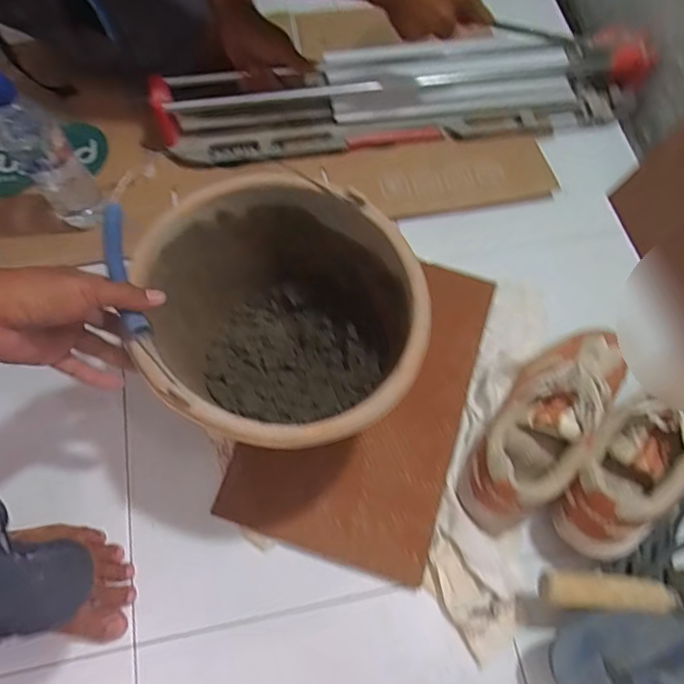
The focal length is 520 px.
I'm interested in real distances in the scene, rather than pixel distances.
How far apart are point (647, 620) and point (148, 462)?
55.6cm

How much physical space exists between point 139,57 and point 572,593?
0.907m

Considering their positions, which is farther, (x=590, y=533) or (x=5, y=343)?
(x=590, y=533)

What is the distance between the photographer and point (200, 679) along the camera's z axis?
1.802 feet

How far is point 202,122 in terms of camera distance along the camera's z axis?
0.800 m

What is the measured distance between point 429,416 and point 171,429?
1.035ft

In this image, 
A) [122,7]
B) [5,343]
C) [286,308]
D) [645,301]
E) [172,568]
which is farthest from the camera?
[122,7]

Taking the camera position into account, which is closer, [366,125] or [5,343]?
[5,343]

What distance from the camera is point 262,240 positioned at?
1.905ft

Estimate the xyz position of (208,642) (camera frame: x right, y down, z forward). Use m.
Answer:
(-0.144, 0.324, 0.563)

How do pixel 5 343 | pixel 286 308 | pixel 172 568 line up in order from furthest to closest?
pixel 286 308 → pixel 172 568 → pixel 5 343

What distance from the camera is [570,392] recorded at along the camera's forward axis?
0.572m

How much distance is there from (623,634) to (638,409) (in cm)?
21.9

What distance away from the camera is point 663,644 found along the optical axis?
490 mm

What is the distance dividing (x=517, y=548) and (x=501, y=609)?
0.221ft

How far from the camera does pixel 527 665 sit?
0.554 meters

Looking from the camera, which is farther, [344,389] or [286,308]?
[286,308]

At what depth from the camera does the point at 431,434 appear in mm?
634

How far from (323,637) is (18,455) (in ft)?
1.374

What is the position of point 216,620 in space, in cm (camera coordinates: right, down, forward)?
(-13.7, 30.4, 56.9)

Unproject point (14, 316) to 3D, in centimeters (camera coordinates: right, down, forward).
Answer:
(-24.9, -2.0, 39.6)

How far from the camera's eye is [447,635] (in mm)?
563

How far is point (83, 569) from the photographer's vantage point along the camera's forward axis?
41.5cm
